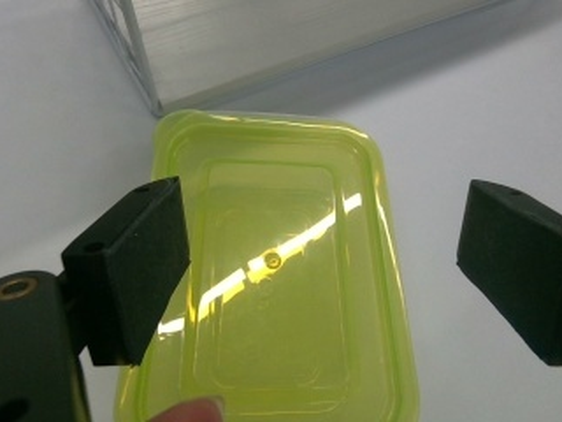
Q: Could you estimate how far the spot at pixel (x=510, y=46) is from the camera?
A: 318 millimetres
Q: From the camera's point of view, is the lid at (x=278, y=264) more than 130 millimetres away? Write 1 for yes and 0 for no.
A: 1
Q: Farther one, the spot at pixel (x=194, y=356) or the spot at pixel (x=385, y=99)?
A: The spot at pixel (x=385, y=99)
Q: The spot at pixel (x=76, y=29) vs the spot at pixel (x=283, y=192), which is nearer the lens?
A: The spot at pixel (x=283, y=192)
